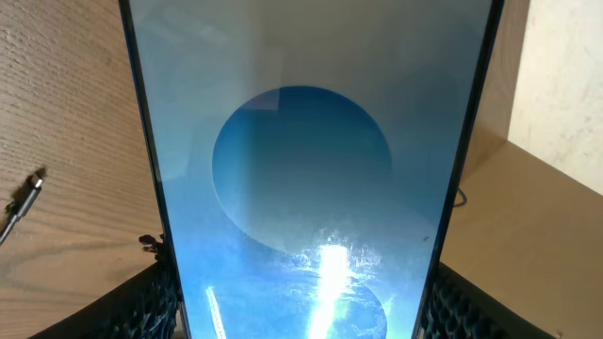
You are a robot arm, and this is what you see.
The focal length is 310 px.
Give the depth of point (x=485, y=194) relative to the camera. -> 0.796 m.
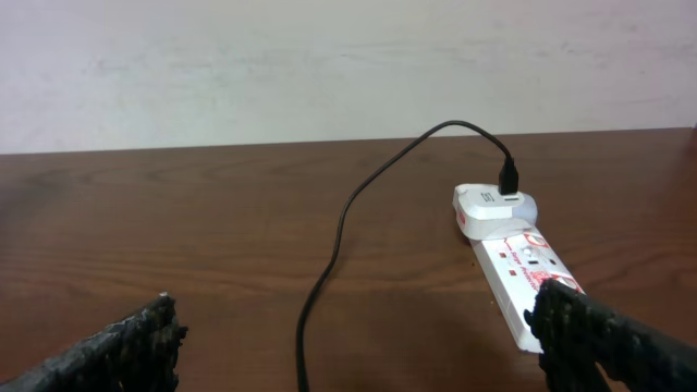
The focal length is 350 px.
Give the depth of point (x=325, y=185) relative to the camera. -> 0.494 m.
